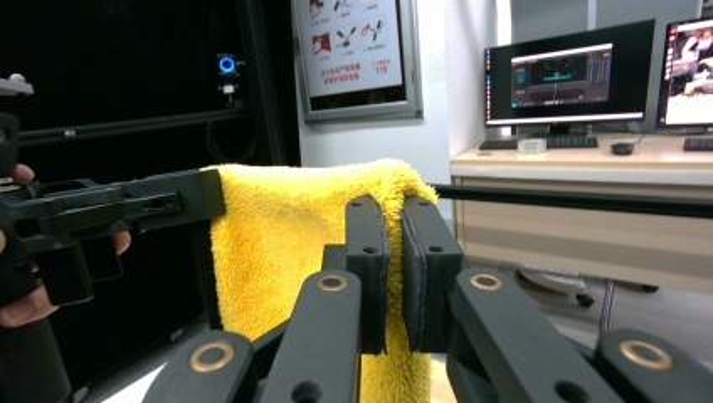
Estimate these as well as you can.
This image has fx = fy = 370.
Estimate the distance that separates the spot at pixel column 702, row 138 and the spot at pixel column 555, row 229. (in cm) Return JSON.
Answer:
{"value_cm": 54.7}
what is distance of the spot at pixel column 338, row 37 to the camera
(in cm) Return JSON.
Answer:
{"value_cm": 158.0}
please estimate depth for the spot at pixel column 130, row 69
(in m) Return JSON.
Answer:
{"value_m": 1.253}
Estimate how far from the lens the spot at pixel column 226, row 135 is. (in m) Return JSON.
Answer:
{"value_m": 1.580}
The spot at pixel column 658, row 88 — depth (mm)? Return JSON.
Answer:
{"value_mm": 1345}
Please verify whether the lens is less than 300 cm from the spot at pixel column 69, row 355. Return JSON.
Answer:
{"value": true}
